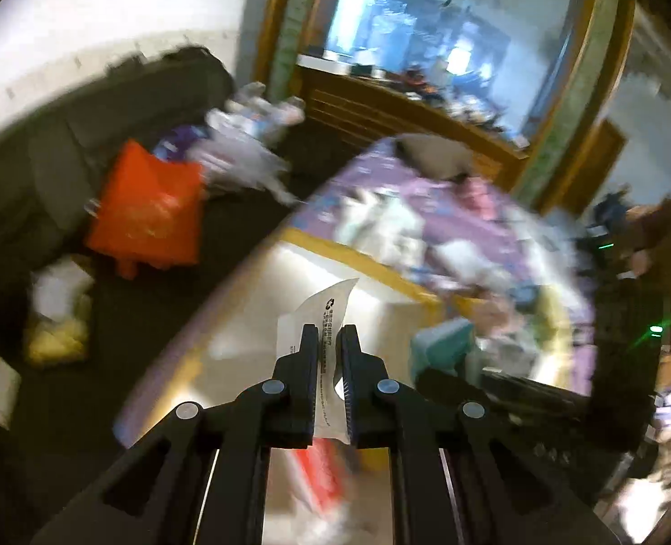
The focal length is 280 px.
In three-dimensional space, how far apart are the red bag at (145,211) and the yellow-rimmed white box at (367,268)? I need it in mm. Somewhere around 528 mm.
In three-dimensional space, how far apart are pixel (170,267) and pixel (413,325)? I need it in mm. Somewhere around 596 mm.
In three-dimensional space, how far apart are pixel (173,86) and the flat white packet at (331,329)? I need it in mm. Somewhere around 1120 mm.
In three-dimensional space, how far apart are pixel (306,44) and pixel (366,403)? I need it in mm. Somewhere around 1436 mm.
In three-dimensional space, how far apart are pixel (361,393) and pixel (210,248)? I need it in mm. Somewhere around 709 mm.
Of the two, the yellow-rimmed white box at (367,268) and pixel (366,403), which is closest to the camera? That's pixel (366,403).
